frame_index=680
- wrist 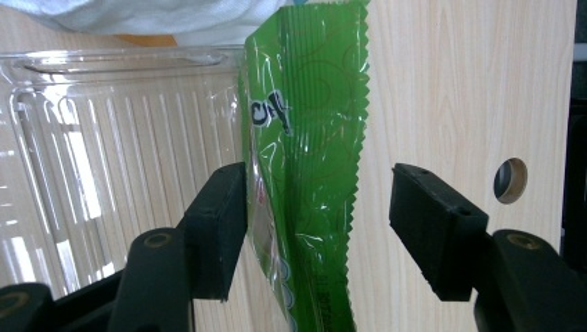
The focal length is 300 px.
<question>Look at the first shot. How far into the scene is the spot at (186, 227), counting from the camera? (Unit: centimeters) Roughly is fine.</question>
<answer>7 centimeters</answer>
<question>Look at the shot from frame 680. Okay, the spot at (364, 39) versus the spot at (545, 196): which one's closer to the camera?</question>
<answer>the spot at (364, 39)</answer>
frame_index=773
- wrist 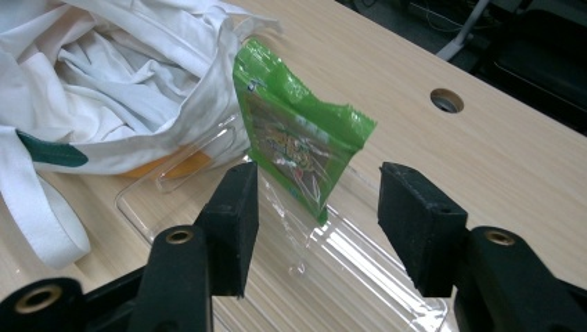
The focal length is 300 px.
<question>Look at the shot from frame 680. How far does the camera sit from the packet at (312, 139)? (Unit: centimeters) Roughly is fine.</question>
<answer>8 centimeters</answer>
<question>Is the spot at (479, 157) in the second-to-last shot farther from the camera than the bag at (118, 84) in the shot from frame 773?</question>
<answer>no</answer>
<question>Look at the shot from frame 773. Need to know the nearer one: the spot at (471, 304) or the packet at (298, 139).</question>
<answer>the spot at (471, 304)</answer>
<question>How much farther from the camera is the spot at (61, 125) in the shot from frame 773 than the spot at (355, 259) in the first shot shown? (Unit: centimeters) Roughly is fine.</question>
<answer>6 centimeters</answer>
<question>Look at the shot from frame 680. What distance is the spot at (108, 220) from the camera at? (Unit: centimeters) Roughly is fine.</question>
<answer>20 centimeters</answer>
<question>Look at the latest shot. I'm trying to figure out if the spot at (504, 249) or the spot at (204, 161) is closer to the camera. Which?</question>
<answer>the spot at (504, 249)</answer>
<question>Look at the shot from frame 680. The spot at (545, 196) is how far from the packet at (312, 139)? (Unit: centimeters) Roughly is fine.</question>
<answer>38 centimeters</answer>
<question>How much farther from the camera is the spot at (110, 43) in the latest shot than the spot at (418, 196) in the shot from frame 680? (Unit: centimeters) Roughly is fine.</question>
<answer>31 centimeters</answer>
